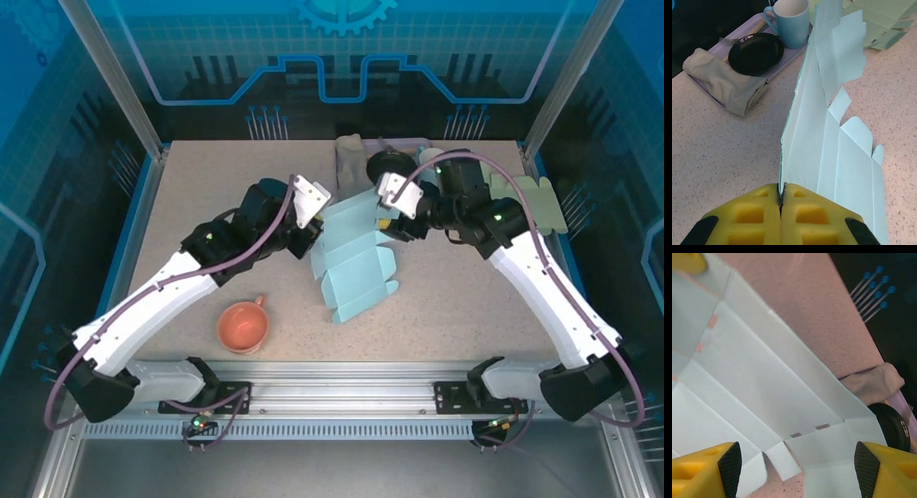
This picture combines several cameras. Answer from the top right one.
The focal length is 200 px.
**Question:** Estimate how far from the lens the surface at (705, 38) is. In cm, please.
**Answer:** 54.0 centimeters

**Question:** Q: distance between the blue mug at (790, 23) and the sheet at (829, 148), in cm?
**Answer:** 32.8 centimeters

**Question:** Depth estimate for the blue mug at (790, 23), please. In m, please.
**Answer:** 0.452 meters

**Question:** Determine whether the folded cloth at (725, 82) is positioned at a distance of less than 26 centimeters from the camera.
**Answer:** no

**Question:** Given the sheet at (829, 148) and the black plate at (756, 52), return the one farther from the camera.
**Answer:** the black plate

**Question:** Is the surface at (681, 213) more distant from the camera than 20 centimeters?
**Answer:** yes

